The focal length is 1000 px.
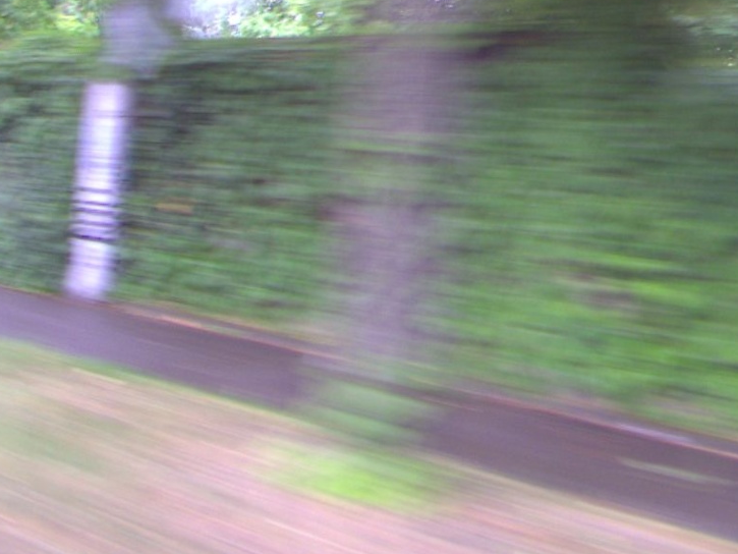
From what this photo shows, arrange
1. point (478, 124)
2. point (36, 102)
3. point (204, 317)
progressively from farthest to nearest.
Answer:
point (36, 102), point (204, 317), point (478, 124)

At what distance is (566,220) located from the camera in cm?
723

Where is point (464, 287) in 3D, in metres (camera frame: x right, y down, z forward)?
(0.77, 0.08, 7.89)

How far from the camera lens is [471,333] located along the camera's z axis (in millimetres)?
7775

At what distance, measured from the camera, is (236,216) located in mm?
9579

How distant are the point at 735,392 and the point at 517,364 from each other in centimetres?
157

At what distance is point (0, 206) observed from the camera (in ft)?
37.3

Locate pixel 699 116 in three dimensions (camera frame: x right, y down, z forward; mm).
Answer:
(2271, -1058, 6639)

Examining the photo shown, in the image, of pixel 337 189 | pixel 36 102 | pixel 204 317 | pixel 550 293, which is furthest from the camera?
pixel 36 102

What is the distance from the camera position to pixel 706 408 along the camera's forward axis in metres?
6.65

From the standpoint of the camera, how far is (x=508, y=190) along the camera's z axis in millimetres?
7618

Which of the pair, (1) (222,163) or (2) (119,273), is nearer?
(1) (222,163)

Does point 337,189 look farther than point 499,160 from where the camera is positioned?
Yes

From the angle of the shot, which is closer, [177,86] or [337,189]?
[337,189]

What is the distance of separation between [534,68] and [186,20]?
6532 millimetres

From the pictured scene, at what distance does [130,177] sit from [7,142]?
6.80 feet

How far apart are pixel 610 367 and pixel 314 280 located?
2926mm

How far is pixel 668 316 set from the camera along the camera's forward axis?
6.80 meters

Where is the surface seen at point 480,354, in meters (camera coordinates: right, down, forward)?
(0.89, 0.59, 7.84)

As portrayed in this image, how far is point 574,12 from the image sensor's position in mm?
7504

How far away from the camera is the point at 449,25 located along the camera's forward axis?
414 cm

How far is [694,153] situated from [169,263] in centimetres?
501

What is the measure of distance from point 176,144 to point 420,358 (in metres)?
6.05
